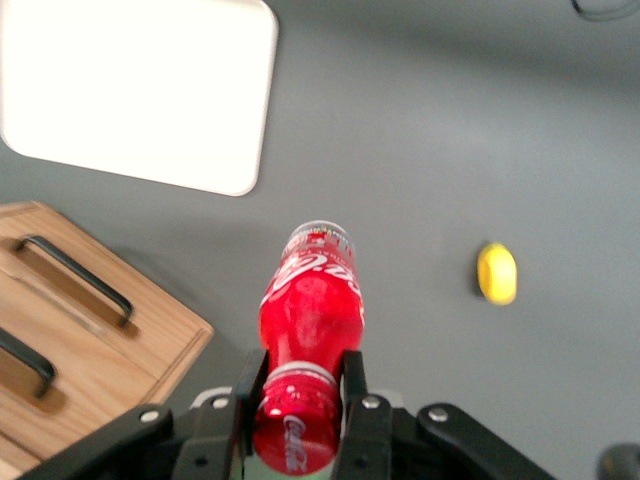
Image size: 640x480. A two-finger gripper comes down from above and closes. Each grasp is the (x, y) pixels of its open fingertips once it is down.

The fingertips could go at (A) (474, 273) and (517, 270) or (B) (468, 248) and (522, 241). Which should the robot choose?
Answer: A

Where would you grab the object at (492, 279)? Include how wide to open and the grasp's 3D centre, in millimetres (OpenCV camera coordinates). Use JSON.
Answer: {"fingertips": [[472, 294], [518, 256]], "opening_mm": 88, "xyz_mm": [259, 53, 581]}

